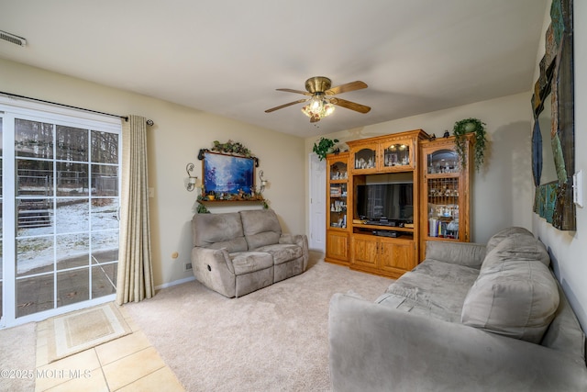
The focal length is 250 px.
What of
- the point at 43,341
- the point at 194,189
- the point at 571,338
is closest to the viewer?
the point at 571,338

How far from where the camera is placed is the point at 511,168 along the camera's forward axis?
3.29 metres

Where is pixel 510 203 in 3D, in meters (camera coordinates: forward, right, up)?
(3.29, 2.86, -0.10)

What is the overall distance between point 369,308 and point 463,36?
2.25 meters

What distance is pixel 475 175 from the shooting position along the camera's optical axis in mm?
3555

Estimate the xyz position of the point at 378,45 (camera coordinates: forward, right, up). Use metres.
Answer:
(2.15, 0.73, 1.30)

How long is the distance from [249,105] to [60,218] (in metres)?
2.61

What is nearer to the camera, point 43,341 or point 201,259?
point 43,341

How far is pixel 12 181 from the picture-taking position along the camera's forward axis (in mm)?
2420

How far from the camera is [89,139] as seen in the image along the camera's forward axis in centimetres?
292

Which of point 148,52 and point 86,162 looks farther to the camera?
point 86,162

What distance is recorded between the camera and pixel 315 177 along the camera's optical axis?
5.40 m

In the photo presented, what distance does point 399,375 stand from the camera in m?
1.23

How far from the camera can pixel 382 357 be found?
128cm

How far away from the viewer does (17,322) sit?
2438 mm

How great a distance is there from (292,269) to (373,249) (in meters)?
1.35

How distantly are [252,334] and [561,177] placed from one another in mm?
2417

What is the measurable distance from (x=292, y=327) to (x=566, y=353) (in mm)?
1906

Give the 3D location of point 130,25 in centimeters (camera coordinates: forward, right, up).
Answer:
(192, -125, 131)

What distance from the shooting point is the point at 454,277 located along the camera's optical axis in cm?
238

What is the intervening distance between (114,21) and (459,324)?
2943mm

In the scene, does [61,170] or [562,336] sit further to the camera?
[61,170]

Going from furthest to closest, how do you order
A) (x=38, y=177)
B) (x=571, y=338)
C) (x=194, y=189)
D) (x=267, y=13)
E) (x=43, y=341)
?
(x=194, y=189)
(x=38, y=177)
(x=43, y=341)
(x=267, y=13)
(x=571, y=338)
